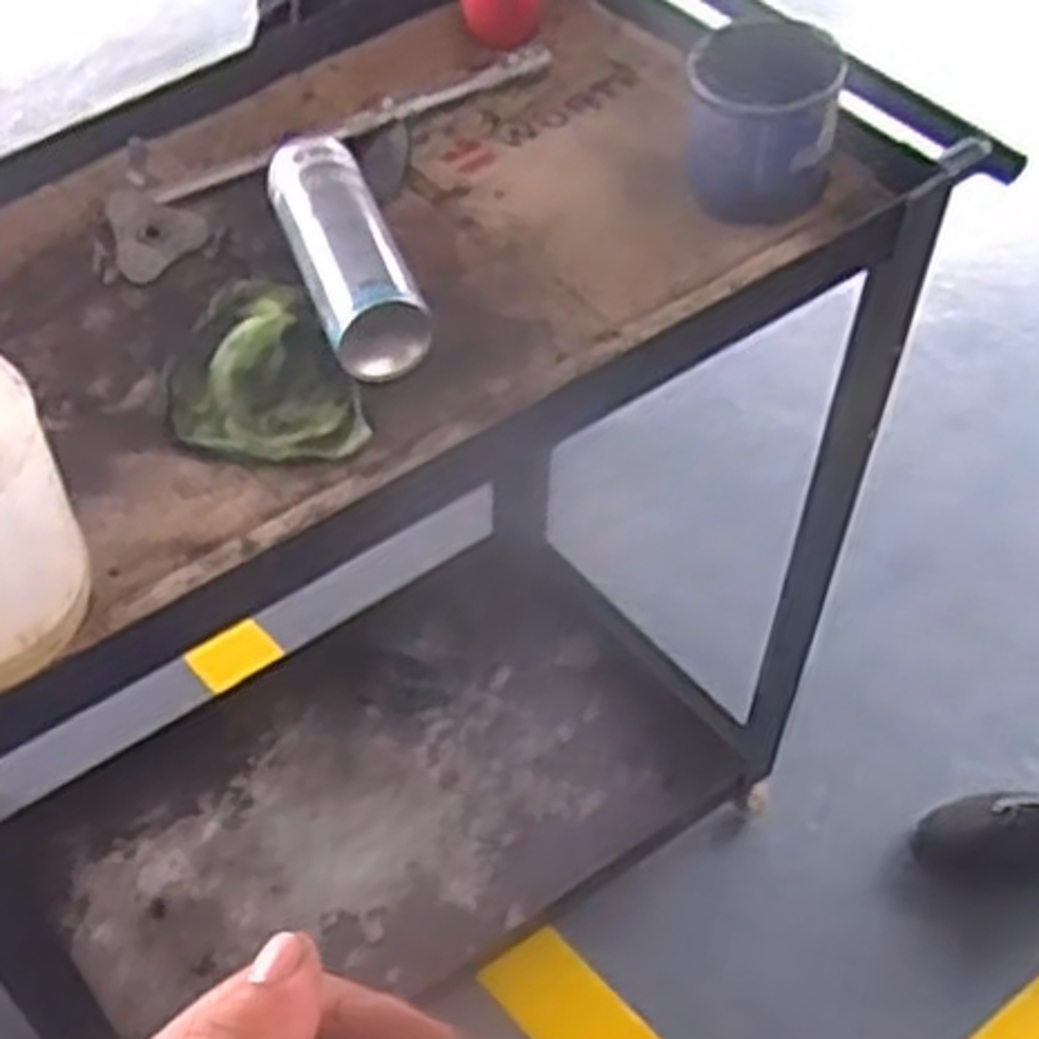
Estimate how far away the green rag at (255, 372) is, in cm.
94.8
